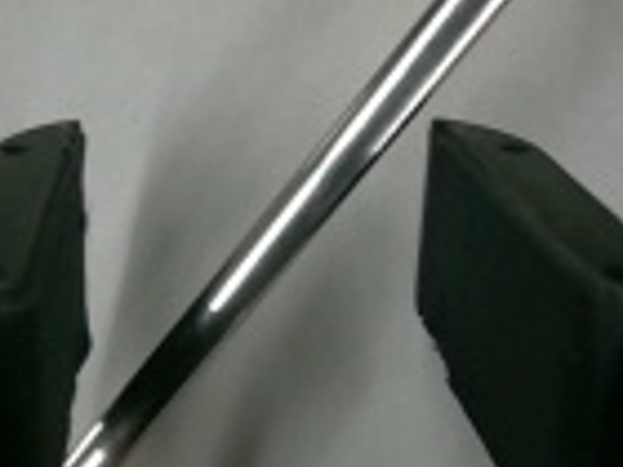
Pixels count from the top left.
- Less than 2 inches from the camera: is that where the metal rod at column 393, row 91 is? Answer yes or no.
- no
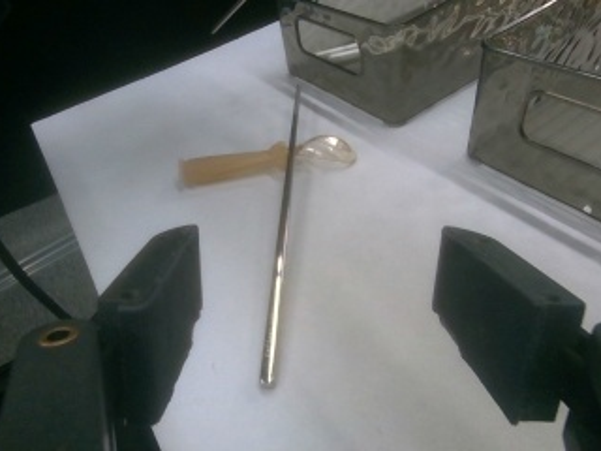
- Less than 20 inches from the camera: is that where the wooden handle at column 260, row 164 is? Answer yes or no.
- yes
